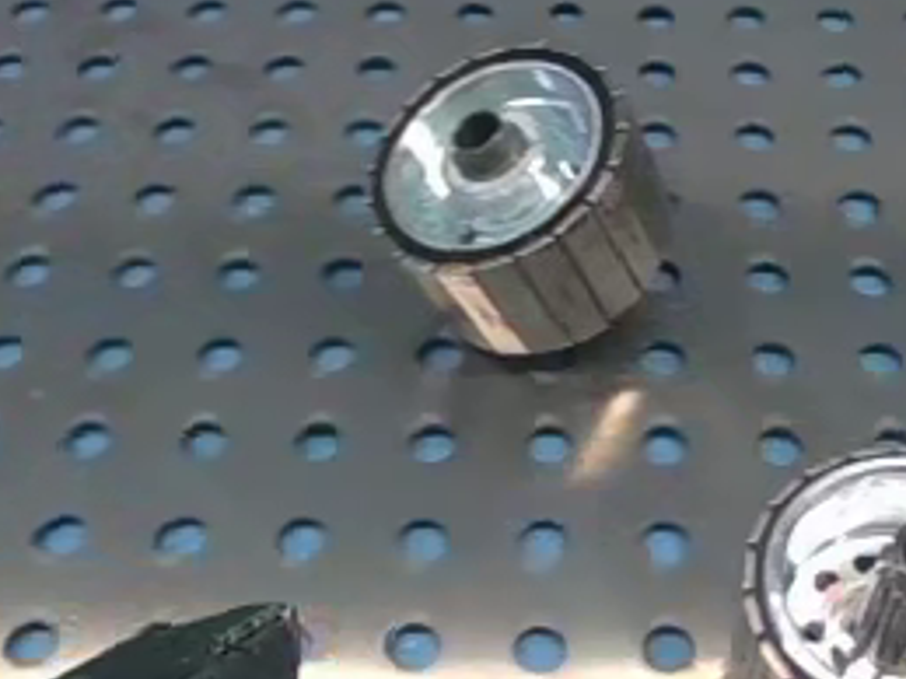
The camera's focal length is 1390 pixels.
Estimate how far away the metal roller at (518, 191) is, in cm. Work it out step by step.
Real span ≈ 4.8 cm
Edge pixels: (444, 74), (605, 327)
Span in pixels = √((605 − 444)² + (327 − 74)²) = 300 px
Depth = focal length × real span ÷ span in pixels = 1390 × 4.8 ÷ 300 = 22.2 cm
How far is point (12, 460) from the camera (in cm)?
21.2
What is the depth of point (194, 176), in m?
0.25
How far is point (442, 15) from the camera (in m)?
0.28
